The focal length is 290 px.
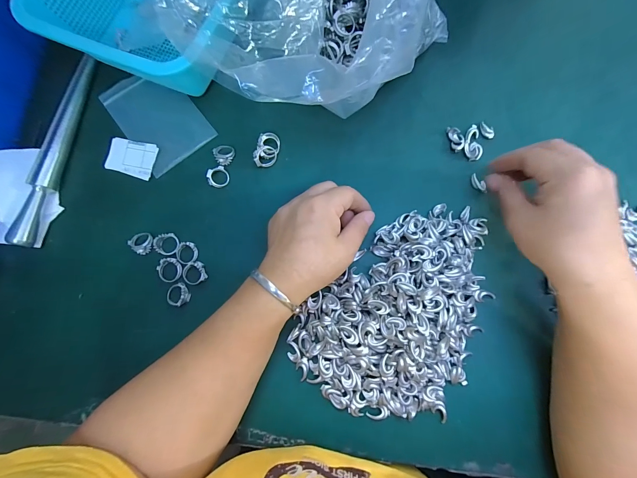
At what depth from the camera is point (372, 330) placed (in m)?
0.247

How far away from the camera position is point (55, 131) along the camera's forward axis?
30.0cm

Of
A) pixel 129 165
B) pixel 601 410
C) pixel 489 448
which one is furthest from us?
pixel 129 165

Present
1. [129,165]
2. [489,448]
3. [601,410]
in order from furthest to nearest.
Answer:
[129,165] → [489,448] → [601,410]

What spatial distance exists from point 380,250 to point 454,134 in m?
0.148

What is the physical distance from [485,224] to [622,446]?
18.1 centimetres

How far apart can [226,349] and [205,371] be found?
0.021 metres

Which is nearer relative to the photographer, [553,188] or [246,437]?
[553,188]

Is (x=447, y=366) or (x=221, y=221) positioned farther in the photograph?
(x=221, y=221)

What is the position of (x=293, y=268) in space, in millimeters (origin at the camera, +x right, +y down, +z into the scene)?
(-20, 23, 222)

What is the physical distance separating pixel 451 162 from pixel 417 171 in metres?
0.036

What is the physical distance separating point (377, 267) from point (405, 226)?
49 mm

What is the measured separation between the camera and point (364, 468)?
0.222 meters

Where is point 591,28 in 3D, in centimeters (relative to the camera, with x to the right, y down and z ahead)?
(30.8, -23.8, 32.6)

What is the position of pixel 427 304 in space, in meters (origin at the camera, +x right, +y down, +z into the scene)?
(0.093, 0.056, 0.245)

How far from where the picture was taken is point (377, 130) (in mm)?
309

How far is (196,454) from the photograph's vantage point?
20.5cm

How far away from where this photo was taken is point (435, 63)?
319 millimetres

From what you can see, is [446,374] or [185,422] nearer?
[185,422]

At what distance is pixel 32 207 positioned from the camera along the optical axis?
0.943ft

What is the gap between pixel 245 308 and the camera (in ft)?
0.729

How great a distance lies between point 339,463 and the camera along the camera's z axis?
0.219 m

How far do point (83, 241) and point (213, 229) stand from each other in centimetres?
13.4
